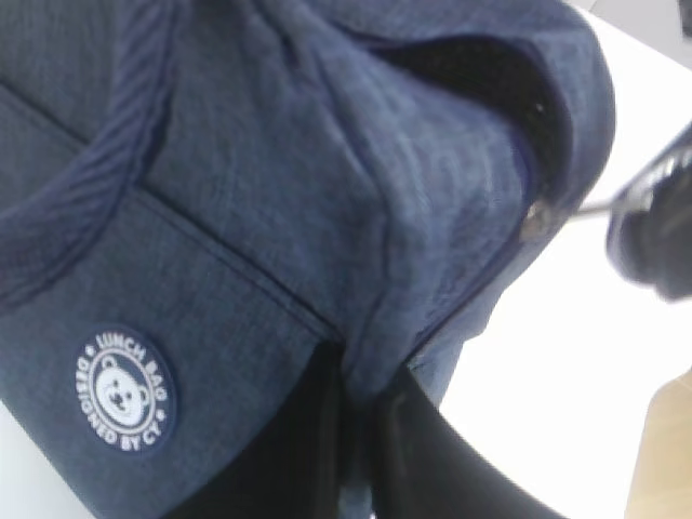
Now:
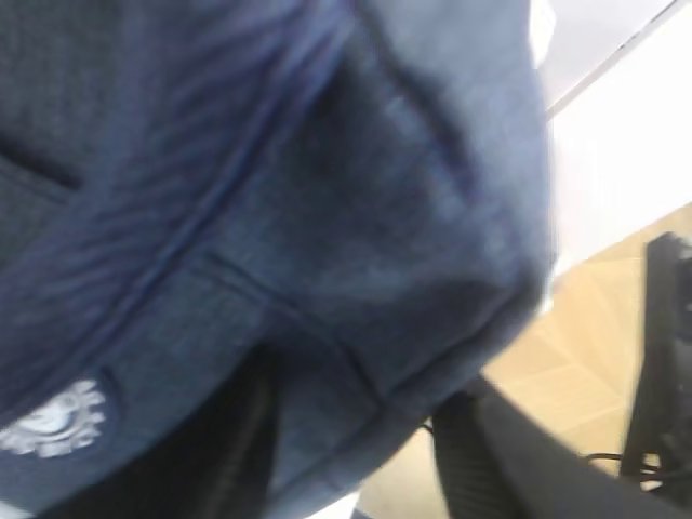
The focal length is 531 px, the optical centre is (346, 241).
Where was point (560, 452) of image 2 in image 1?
on the gripper
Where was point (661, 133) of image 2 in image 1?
out of view
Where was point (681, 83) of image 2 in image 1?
out of view
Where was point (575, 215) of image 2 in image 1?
out of view
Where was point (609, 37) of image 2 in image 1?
out of view
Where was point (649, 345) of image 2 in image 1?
out of view
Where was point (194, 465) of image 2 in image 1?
on the gripper
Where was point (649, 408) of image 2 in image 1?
out of view
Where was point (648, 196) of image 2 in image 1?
out of view
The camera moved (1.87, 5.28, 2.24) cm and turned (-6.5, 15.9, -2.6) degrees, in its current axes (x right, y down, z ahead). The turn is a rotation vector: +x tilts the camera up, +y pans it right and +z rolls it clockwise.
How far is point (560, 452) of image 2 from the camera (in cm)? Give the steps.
In image 1: it moves with the camera, so can't triangulate
Depth by eye: about 7.8 cm
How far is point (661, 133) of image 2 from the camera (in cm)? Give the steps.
In image 1: out of view, so can't triangulate
Depth by eye: about 100.8 cm
